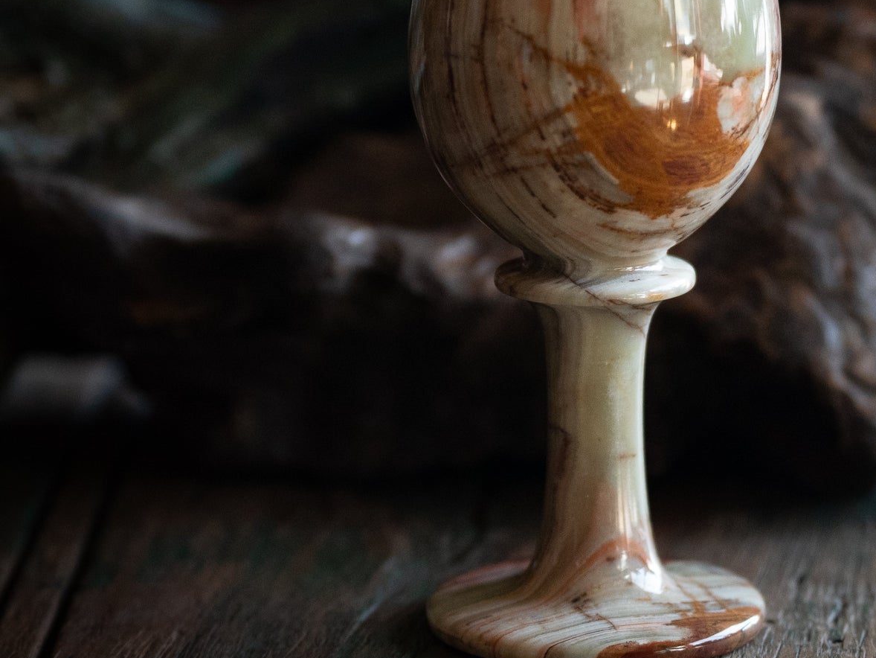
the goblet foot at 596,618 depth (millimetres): 405
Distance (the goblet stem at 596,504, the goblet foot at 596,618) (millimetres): 19
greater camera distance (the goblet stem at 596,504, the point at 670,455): point at 670,455
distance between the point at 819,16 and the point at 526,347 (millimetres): 97
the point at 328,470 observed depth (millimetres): 496
